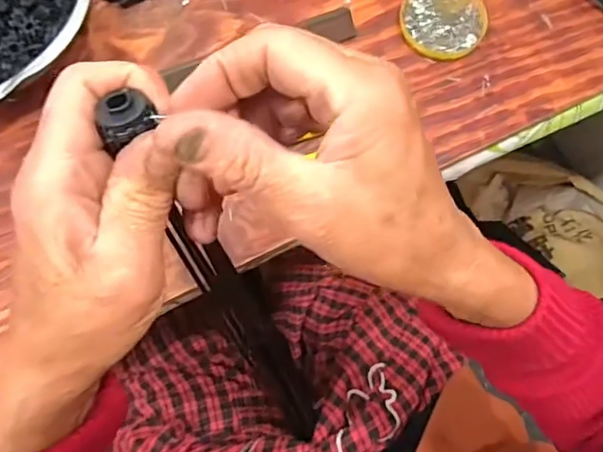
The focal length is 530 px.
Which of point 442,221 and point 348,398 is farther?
point 348,398

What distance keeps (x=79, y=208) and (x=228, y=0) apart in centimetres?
38.6

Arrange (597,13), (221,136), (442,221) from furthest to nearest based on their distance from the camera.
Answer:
(597,13)
(442,221)
(221,136)

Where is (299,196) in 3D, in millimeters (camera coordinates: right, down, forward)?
(0, -10, 186)

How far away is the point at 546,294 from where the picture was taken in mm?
240

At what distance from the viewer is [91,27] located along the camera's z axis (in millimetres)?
516

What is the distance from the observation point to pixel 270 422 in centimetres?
58.4

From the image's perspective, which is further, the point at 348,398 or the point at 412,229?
the point at 348,398

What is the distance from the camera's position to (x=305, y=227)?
188 mm

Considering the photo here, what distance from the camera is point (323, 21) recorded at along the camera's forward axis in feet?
1.612

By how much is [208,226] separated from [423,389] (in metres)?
0.400

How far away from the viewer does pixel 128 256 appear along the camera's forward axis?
0.655 ft

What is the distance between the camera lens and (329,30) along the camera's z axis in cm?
49.3

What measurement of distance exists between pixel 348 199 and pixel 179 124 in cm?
6.2

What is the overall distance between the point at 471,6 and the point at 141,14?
0.322 metres

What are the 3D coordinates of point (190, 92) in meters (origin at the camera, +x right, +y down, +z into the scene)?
(-0.039, -0.048, 0.193)

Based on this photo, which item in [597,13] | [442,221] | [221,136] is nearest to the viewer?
[221,136]

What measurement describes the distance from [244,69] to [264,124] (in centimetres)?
3.7

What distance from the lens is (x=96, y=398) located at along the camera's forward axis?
26.9 cm

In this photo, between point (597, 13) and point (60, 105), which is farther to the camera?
point (597, 13)

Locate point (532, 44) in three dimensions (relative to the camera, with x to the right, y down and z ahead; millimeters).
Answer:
(229, -180, 503)

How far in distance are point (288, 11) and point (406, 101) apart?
1.261ft

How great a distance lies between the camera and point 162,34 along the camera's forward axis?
508mm
